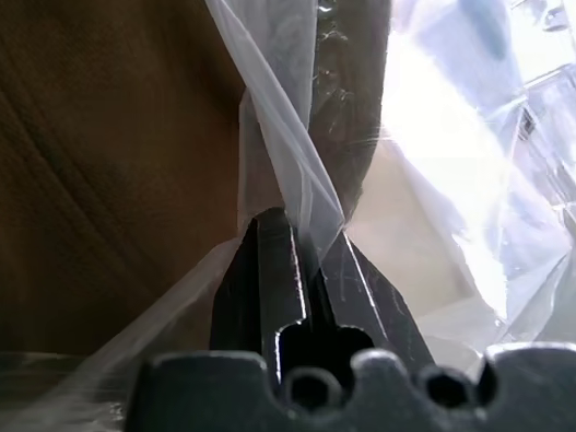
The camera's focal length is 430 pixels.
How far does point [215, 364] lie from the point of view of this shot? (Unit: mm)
59 mm
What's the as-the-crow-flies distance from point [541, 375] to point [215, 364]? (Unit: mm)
42 mm
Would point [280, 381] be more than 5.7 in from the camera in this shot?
no
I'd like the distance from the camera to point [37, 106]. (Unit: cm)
9.4 cm
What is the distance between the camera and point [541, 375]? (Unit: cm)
5.5 cm
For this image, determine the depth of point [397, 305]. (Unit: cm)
7.2 cm
